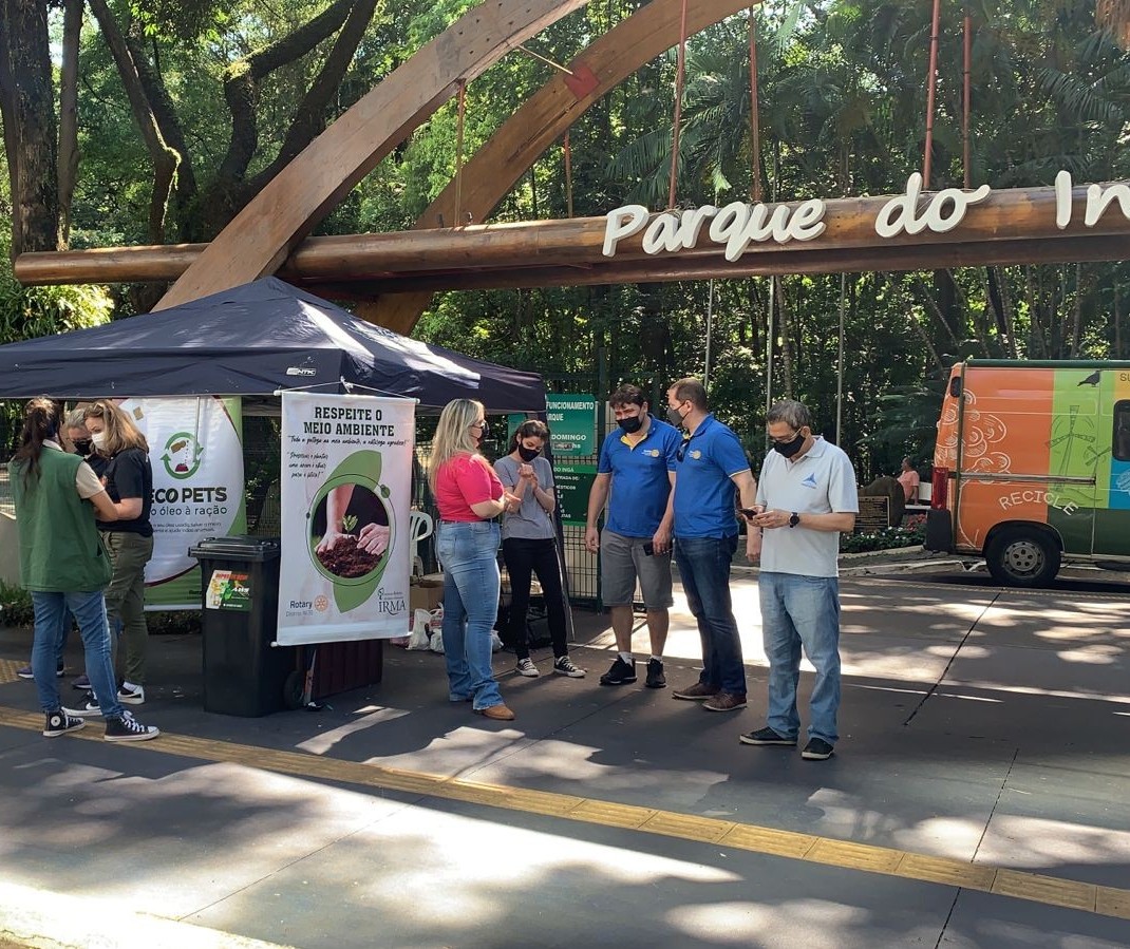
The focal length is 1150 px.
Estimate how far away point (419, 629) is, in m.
8.758
